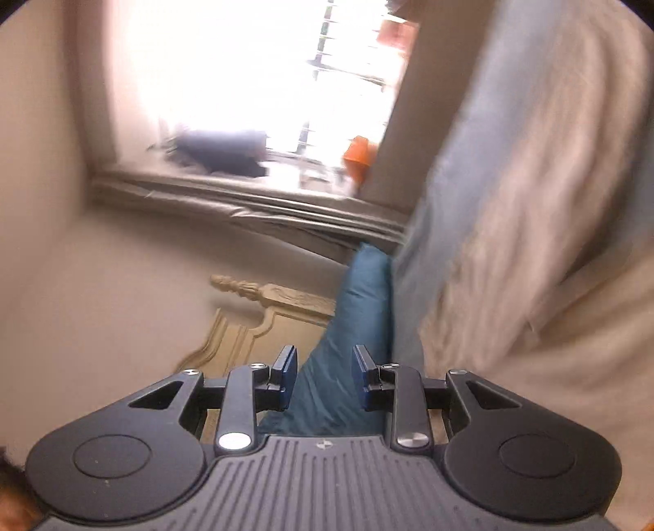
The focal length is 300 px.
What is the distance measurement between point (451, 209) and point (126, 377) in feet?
4.581

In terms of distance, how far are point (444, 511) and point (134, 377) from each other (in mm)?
1443

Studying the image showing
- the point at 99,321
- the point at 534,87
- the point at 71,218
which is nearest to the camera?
the point at 534,87

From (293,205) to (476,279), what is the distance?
123.9cm

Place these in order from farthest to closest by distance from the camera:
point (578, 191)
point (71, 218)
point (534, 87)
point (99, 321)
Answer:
point (71, 218)
point (99, 321)
point (534, 87)
point (578, 191)

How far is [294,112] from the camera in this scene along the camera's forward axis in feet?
6.316

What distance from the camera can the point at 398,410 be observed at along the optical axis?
0.067 m

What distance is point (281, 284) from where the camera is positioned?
1.547 meters

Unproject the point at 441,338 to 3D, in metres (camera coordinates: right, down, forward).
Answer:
(0.195, 0.107, 0.474)

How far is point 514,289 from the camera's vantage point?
0.295m

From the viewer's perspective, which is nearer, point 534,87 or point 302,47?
point 534,87

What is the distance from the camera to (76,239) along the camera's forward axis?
1471mm

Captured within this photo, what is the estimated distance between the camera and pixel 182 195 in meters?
1.528

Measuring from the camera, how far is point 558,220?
0.758ft

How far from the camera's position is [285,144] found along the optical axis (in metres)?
2.123

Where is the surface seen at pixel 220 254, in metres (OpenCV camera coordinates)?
(-0.577, -0.109, 1.612)

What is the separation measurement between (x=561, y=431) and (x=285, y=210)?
5.049ft

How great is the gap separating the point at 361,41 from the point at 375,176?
0.907m

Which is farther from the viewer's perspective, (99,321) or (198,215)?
(198,215)

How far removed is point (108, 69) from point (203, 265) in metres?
1.355

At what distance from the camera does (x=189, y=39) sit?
1.429m

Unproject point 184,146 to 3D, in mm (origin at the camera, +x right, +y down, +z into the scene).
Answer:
(-889, -811, 1665)
